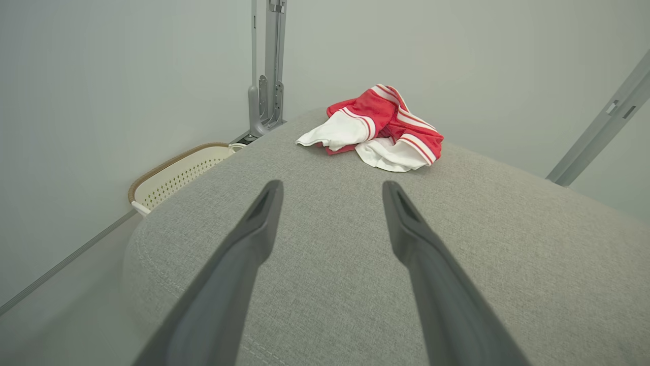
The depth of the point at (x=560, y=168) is 65.7 cm.
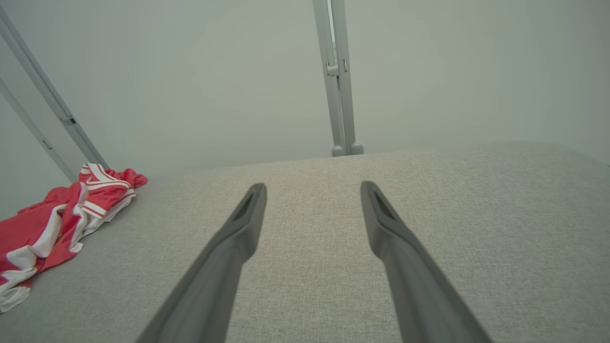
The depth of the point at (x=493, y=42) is 54.8 cm.
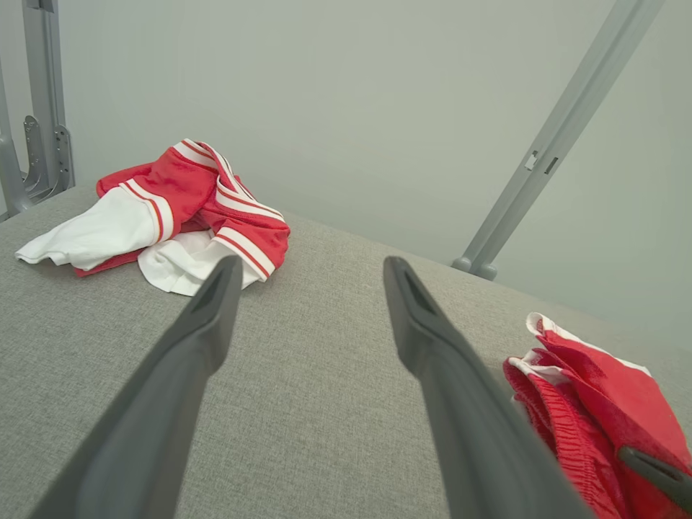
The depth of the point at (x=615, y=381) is 26.3 cm.
